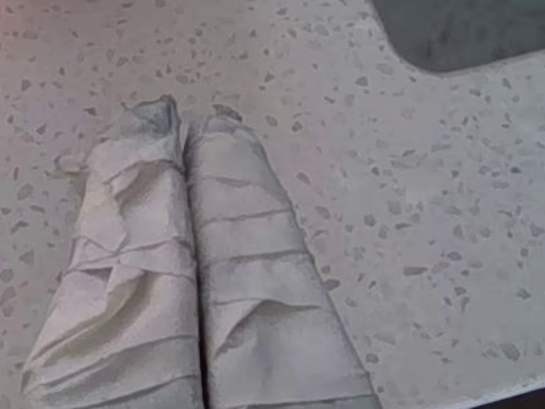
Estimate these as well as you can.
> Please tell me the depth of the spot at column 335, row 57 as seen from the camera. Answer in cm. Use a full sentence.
Seen from the camera, the spot at column 335, row 57 lies at a depth of 29.5 cm.
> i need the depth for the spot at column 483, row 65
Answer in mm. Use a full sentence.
Along the camera's viewing axis, the spot at column 483, row 65 is 302 mm out.
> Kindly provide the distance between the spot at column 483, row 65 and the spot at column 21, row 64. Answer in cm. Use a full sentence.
The spot at column 483, row 65 and the spot at column 21, row 64 sit about 15.4 cm from each other.
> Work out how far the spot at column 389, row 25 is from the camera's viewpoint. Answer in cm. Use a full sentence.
The camera is separated from the spot at column 389, row 25 by 30.2 cm.
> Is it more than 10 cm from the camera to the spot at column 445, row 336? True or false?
True.
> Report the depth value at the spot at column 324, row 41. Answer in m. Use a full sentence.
Seen from the camera, the spot at column 324, row 41 lies at a depth of 0.296 m.
